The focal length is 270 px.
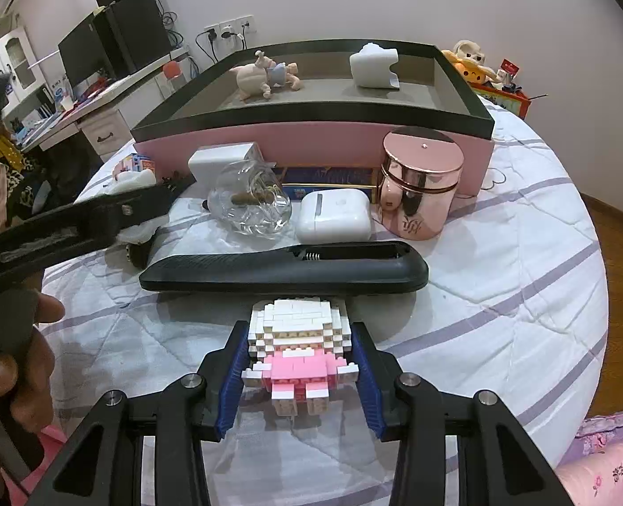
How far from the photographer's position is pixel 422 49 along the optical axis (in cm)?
25.4

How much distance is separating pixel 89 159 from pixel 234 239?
71.57 inches

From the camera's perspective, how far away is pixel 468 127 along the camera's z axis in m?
0.13

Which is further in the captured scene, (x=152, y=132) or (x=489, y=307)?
(x=152, y=132)

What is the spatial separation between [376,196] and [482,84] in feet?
3.00

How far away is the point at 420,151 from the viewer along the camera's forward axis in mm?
125

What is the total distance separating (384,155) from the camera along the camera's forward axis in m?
0.13

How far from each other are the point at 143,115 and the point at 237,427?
115.5 centimetres

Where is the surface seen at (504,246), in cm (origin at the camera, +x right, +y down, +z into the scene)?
(11.9, -0.5, 13.8)

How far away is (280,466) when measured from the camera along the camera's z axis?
0.09 meters

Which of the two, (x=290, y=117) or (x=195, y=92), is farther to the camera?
(x=195, y=92)

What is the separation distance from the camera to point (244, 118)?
0.16 metres

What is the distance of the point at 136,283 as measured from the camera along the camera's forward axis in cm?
15.5

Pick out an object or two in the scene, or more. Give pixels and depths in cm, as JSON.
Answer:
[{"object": "brick doll", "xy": [297, 351], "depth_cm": 9.9}, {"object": "box", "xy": [312, 141], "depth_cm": 16.7}]

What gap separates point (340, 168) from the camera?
0.18m

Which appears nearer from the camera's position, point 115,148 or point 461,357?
point 461,357

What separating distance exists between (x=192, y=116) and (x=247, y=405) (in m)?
0.19

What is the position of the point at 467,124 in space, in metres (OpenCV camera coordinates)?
(0.092, -0.076, 0.129)
